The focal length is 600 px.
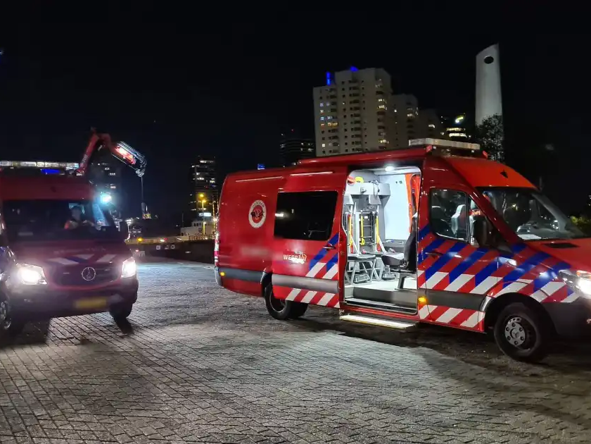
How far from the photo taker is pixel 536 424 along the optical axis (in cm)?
529

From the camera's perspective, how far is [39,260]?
9316mm

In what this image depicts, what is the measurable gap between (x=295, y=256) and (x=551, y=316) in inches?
176

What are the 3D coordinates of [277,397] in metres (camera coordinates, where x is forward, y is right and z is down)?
(6.17, -0.18, 1.79)

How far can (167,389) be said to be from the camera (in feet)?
21.4

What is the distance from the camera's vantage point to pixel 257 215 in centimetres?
1125

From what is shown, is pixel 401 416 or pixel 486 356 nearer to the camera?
pixel 401 416

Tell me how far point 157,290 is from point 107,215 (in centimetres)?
456

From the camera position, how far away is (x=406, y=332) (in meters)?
9.48

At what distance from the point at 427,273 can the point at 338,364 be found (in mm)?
1913

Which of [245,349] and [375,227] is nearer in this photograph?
[245,349]

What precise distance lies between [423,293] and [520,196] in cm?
191

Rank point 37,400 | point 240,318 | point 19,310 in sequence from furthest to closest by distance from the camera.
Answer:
point 240,318 → point 19,310 → point 37,400

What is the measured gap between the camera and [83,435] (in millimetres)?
5181

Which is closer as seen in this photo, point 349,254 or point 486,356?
point 486,356

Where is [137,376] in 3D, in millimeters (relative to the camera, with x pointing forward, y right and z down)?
(7087, -1849, 1809)

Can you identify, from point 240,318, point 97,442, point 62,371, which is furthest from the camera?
point 240,318

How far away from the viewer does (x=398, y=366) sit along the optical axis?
7.43 metres

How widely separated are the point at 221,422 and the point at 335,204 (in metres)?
5.05

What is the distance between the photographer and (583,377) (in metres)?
6.77

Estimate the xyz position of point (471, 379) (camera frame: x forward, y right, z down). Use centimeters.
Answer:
(678, 197, 177)

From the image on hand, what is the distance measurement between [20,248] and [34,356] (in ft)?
6.50

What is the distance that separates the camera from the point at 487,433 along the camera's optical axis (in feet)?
16.7
